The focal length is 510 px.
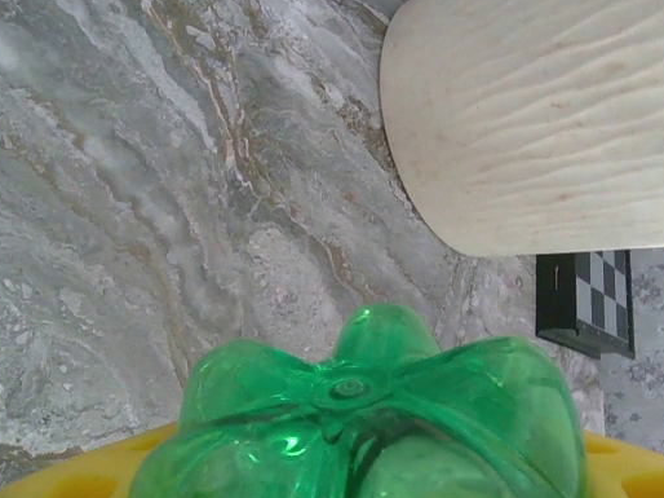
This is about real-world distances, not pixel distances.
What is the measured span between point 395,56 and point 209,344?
0.758 ft

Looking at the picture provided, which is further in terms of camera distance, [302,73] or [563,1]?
[302,73]

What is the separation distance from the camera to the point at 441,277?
15.05 inches

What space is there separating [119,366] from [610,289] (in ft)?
1.694

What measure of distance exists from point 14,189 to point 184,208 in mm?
68

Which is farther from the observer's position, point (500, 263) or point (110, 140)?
point (500, 263)

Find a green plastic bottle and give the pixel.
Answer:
(359,459)

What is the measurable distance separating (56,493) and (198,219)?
7.13 inches

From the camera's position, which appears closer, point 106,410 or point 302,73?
point 106,410

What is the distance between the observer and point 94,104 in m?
0.217

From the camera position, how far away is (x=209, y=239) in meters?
0.247

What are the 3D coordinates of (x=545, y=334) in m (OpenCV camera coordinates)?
(0.213, 0.085, 0.491)

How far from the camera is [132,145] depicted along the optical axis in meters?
0.226

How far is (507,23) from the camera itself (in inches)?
11.11

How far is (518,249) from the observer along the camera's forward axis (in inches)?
14.34

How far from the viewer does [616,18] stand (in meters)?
0.233

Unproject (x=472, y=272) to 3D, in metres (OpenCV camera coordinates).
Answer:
(0.116, 0.019, 0.415)

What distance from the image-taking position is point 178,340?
0.749ft
